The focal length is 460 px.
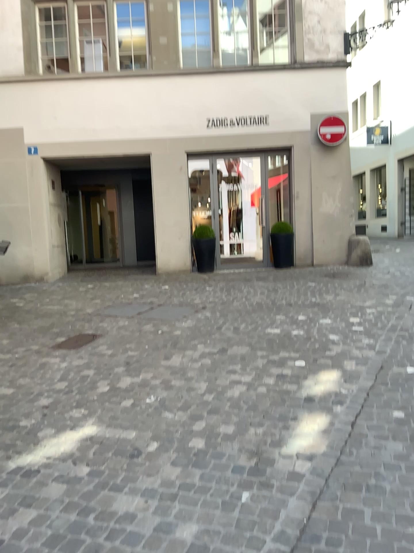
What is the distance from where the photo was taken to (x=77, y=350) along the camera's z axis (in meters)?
4.51

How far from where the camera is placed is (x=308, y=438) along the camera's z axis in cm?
264

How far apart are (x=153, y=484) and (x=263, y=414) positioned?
3.01 ft

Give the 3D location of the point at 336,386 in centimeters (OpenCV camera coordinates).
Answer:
(93, 80, 332)

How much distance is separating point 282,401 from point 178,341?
170 cm

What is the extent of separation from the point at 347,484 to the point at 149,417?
1.34 metres

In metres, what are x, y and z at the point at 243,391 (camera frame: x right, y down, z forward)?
(0.26, 0.84, 3.34)

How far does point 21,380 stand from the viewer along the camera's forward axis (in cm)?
382

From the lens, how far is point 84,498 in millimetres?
2221

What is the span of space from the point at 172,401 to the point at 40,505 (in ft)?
3.90

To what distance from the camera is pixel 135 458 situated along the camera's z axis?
8.38 feet

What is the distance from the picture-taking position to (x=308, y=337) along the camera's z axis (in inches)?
177

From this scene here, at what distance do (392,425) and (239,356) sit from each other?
1.60 m

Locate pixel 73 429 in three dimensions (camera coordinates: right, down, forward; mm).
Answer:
(-852, 980, 2918)

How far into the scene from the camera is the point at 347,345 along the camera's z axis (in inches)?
164

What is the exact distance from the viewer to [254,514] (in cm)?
204

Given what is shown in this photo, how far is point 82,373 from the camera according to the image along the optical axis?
3871 millimetres
